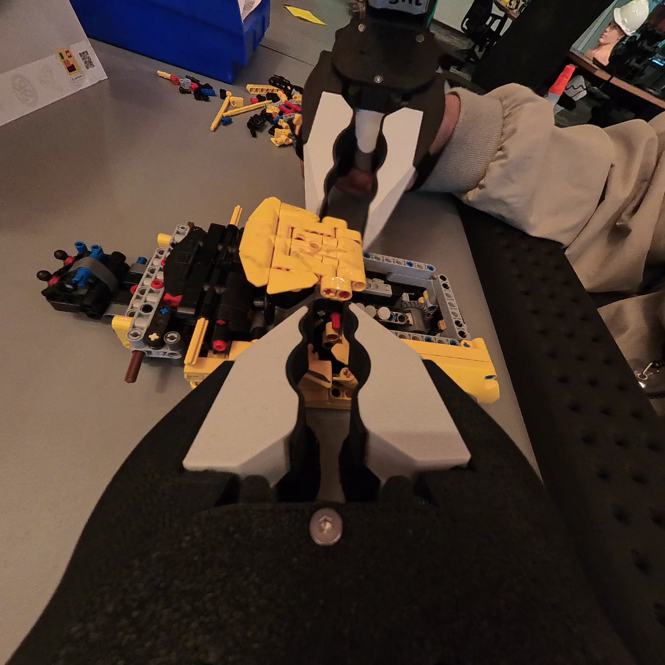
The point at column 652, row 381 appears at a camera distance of 10 in.
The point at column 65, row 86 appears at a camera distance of 10 in.
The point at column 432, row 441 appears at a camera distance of 3 in.
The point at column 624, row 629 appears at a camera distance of 5 in.
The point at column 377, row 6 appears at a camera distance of 7 in.
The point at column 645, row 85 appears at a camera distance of 97 in.
